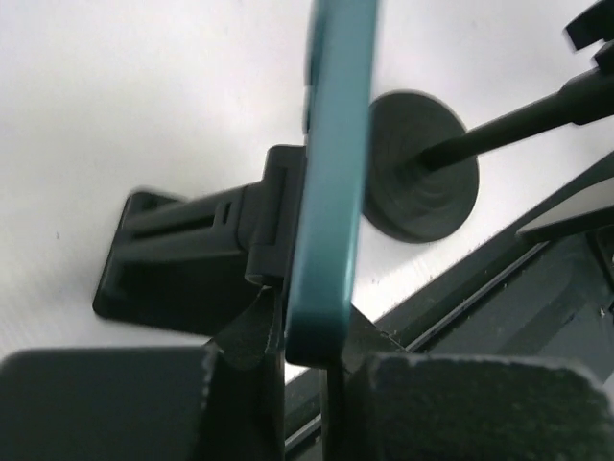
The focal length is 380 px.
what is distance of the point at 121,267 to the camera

7 inches.

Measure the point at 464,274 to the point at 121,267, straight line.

9 inches.

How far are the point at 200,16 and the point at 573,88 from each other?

8 inches.

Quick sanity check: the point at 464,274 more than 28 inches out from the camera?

No.

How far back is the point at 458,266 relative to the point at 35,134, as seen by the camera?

4 inches.

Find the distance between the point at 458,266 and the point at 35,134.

11 inches.

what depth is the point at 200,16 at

9 inches.

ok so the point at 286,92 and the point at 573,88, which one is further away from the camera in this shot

The point at 286,92.

